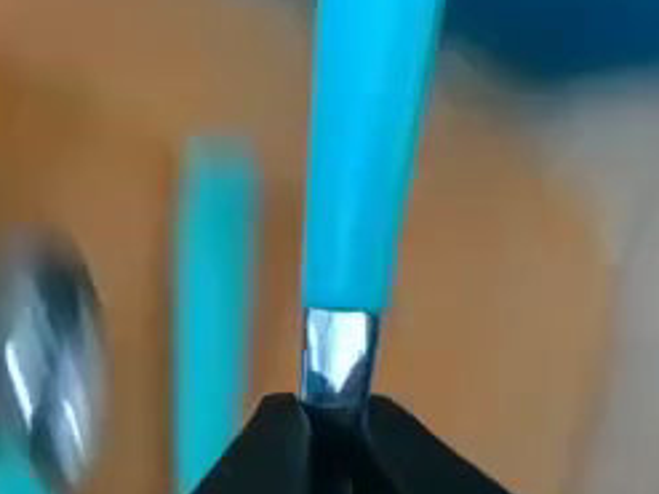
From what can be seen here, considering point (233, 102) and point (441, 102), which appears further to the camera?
point (441, 102)

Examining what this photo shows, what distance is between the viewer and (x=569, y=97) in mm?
292

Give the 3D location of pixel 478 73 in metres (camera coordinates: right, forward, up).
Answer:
(0.045, 0.272, 0.053)

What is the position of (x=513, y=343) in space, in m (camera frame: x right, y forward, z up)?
(0.056, 0.270, -0.030)

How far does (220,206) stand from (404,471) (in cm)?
14.7

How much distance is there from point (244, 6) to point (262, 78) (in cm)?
1.9

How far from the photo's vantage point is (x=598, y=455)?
28.5cm

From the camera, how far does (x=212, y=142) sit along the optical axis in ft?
0.730

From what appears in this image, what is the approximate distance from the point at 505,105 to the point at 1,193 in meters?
0.157

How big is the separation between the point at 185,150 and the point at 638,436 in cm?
18.2

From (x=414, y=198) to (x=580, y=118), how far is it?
7.5 centimetres

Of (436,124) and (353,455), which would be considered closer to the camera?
(353,455)

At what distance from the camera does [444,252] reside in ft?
0.851

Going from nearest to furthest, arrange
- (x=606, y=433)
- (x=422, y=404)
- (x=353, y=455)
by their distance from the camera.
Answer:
(x=353, y=455), (x=422, y=404), (x=606, y=433)

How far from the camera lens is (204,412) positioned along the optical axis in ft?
0.703

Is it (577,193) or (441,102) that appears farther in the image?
(577,193)

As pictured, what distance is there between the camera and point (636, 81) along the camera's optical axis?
0.954 feet

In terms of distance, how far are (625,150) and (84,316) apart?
0.198 m

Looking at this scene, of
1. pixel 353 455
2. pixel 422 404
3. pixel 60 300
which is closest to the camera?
pixel 353 455

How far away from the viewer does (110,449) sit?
0.662 ft

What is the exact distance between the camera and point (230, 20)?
0.228 metres

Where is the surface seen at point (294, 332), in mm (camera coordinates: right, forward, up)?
(-10, 231, -23)

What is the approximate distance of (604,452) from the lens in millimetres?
287
